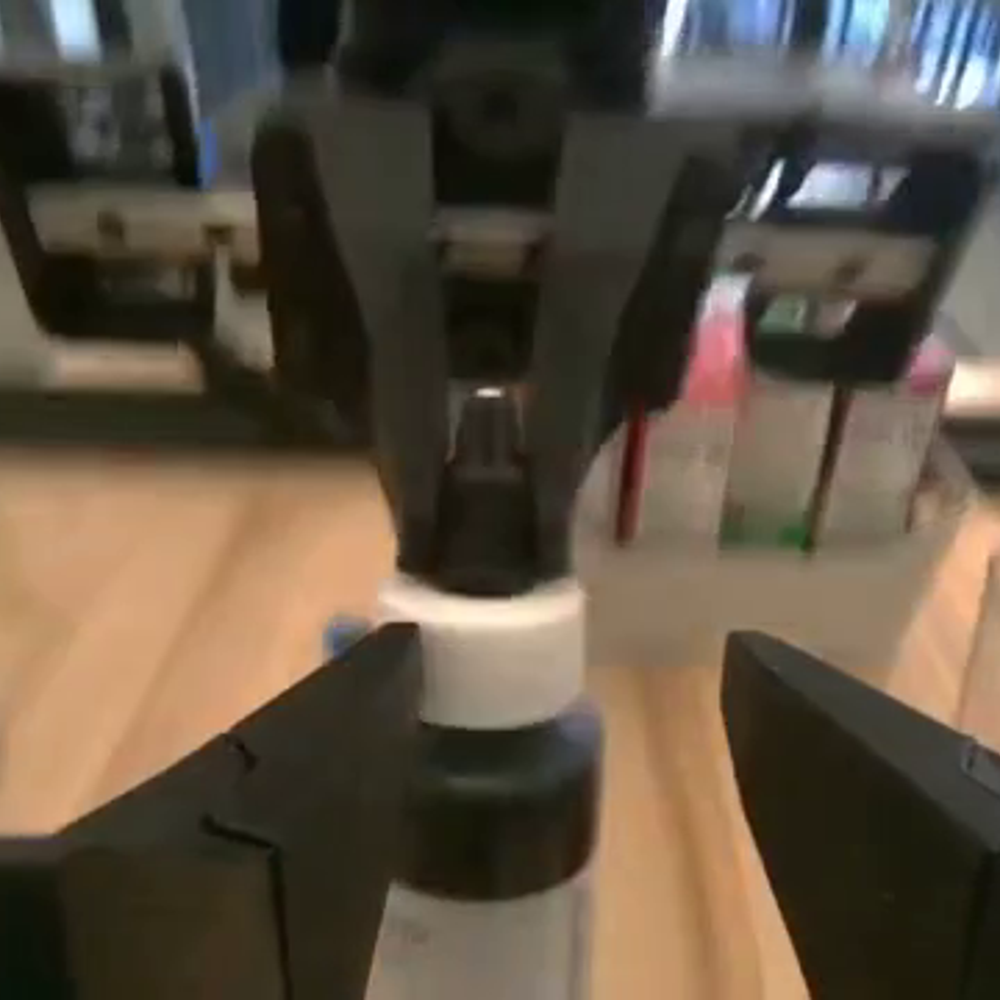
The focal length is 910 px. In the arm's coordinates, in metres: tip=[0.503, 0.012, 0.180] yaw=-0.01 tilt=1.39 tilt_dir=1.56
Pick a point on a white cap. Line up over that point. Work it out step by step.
White cap: at (501, 643)
Going straight down, the gripper lands at: (587, 696)
Offset right in the picture ≈ -0.011 m
Offset up in the picture ≈ 0.001 m
Picture right, in the arm's axes = (cos(yaw), sin(yaw)) = (cos(-0.01), sin(-0.01)) = (1.000, -0.010)
Picture up, in the arm's axes = (-sin(yaw), cos(yaw)) = (0.010, 1.000)
Move = offset right × picture right + offset up × picture up = -0.011 × (1.000, -0.010) + 0.001 × (0.010, 1.000) = (-0.011, 0.001) m
Target = tip + move = (0.503, 0.012) + (-0.011, 0.001) = (0.492, 0.013) m
Length of the move = √((-0.011)² + 0.001²) = 0.011 m
Lined up to begin with (within 0.02 m)? 0.011 < 0.02, so yes
